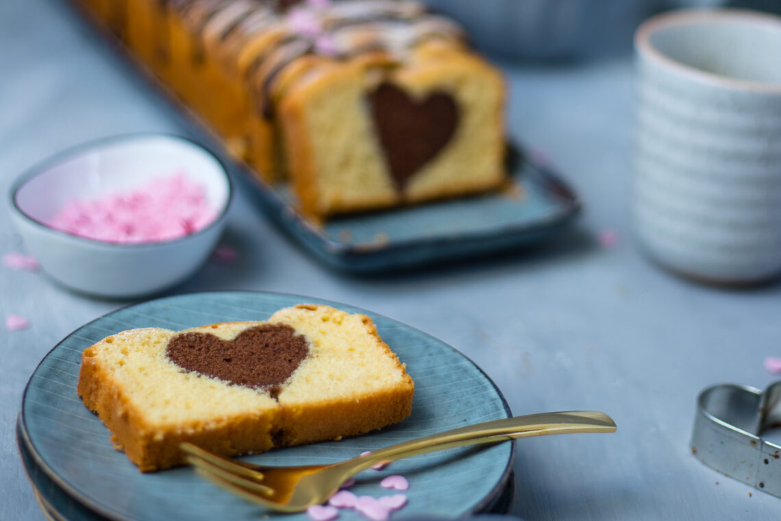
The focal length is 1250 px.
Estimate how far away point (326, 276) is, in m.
0.530
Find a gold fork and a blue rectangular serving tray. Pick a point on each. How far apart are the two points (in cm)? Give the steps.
Gold fork: at (333, 476), depth ≈ 36.6 cm
Blue rectangular serving tray: at (429, 223), depth ≈ 56.6 cm
Gap in the image plane ≈ 8.7 cm
Depth gap = 56.6 − 36.6 = 20.0 cm
Straight-line distance = √(gap in the image plane² + depth gap²) = √(8.7² + 20.0²) = 21.8 cm
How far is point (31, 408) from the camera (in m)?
0.372
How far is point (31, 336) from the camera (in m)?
0.466
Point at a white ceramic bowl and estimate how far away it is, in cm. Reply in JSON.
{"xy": [116, 178], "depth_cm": 53.8}
